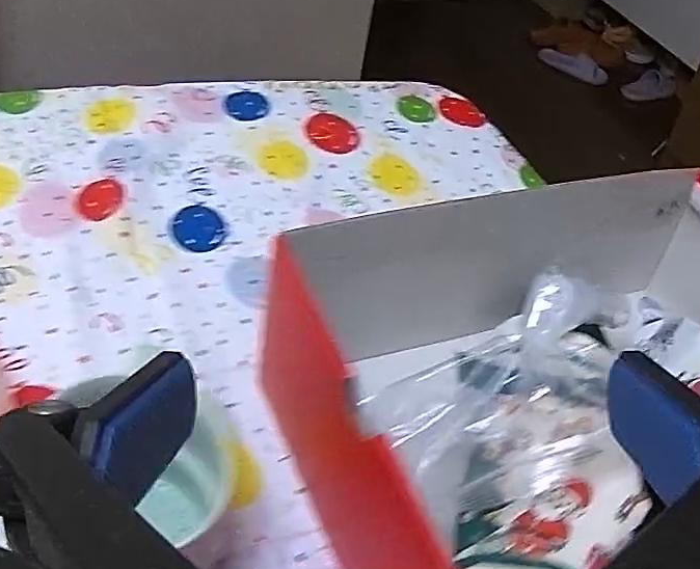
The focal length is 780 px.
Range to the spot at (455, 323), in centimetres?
43.6

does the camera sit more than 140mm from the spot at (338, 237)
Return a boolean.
True

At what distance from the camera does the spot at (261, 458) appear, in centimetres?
37.6

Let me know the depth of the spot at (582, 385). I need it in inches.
13.9

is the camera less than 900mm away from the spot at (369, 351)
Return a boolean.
True

